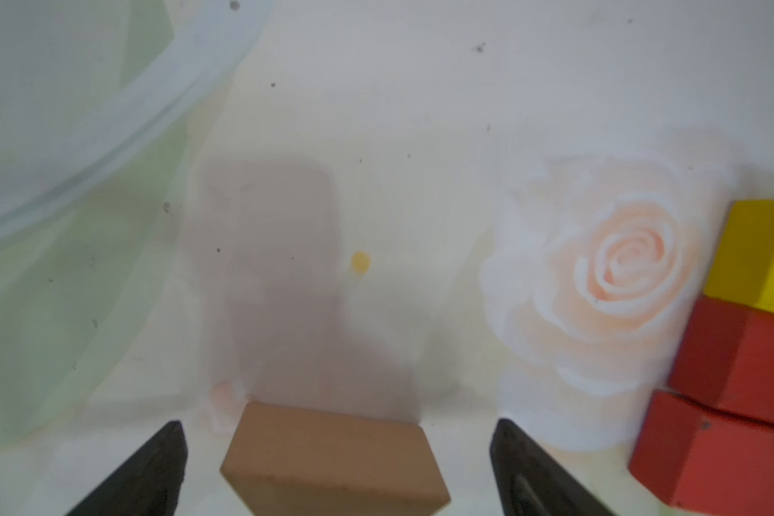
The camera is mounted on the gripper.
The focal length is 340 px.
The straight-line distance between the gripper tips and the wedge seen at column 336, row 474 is 0.9cm.
